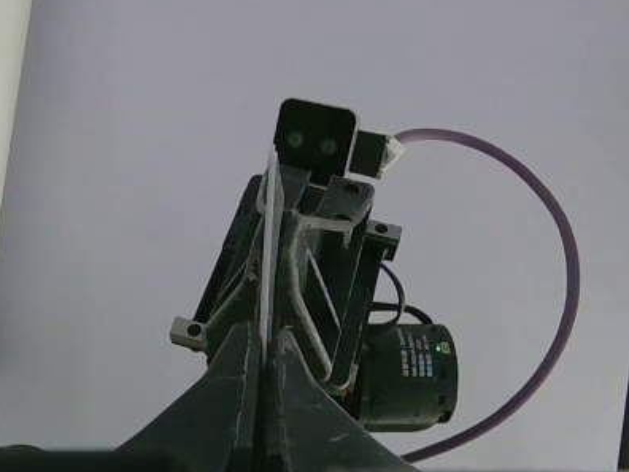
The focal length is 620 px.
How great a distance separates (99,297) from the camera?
2.655ft

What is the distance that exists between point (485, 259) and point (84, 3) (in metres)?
0.666

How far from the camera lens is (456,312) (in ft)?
3.015

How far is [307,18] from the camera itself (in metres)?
0.889

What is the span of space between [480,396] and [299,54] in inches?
21.91

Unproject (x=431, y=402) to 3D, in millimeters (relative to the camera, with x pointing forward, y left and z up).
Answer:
(335, -62, -89)

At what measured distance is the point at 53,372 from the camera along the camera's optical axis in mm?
795

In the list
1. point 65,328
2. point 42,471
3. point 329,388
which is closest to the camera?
point 42,471

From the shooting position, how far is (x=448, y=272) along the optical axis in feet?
3.017

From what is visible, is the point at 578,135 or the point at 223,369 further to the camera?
the point at 578,135

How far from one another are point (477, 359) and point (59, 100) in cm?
69.0

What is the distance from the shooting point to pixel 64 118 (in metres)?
0.807

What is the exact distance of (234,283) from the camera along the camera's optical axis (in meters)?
0.259

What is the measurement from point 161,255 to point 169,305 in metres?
0.070

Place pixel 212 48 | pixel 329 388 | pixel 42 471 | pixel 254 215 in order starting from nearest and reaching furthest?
1. pixel 42 471
2. pixel 329 388
3. pixel 254 215
4. pixel 212 48

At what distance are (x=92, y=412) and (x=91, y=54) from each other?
48.3cm

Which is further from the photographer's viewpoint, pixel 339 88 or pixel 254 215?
pixel 339 88

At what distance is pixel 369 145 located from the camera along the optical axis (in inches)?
13.39

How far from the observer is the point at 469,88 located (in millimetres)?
936

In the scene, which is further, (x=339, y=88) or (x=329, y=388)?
(x=339, y=88)

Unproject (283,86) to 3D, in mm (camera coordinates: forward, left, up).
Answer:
(877, 45, 208)

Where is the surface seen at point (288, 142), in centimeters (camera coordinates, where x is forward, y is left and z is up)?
(33.1, 1.4, 4.9)

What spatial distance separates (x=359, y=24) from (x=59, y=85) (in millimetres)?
426
